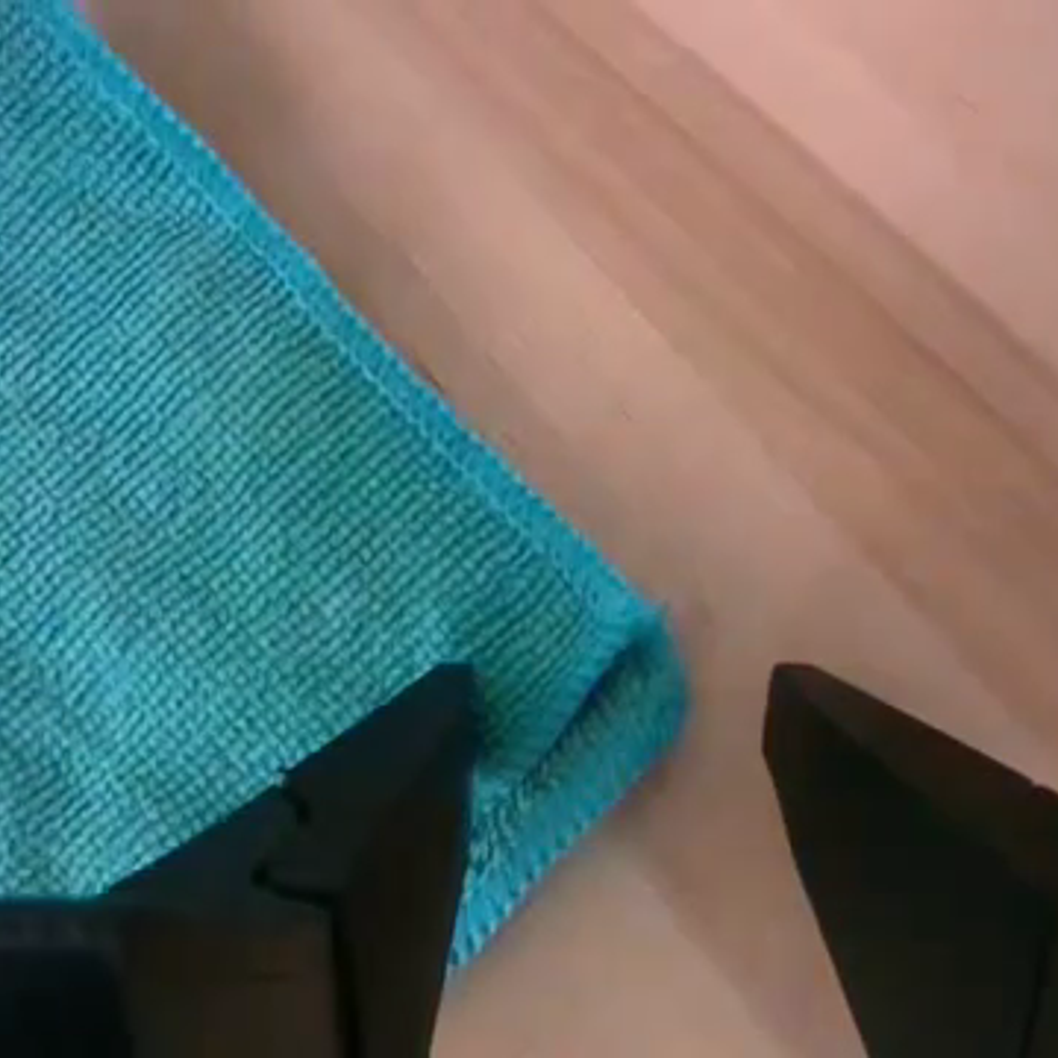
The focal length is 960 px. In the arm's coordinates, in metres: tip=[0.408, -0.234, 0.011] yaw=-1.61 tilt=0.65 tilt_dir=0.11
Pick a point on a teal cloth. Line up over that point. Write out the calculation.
Teal cloth: at (51, 515)
Going straight down, the gripper lands at: (627, 704)
Gap right in the picture ≈ -0.067 m
Gap up in the picture ≈ 0.021 m
Picture right, in the arm's axes = (cos(yaw), sin(yaw)) = (cos(-1.61), sin(-1.61)) = (-0.039, -0.999)
Picture up, in the arm's axes = (-sin(yaw), cos(yaw)) = (0.999, -0.039)
Move = gap right × picture right + gap up × picture up = -0.067 × (-0.039, -0.999) + 0.021 × (0.999, -0.039) = (0.024, 0.066) m
Goal = tip + move = (0.408, -0.234) + (0.024, 0.066) = (0.432, -0.168) m
Length of the move = √(0.024² + 0.066²) = 0.070 m
Already lined up (within 0.02 m)? 0.070 ≥ 0.02, so no
